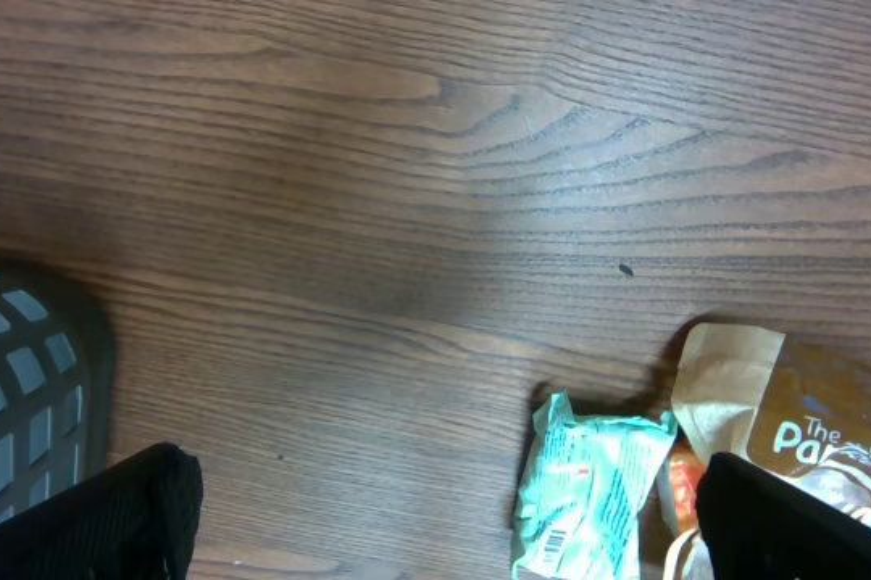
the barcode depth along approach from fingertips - 12.6 cm.
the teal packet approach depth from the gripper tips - 13.1 cm.
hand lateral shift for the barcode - Right 6.2 cm.
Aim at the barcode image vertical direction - Down.
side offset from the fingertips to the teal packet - Right 7.8 cm.
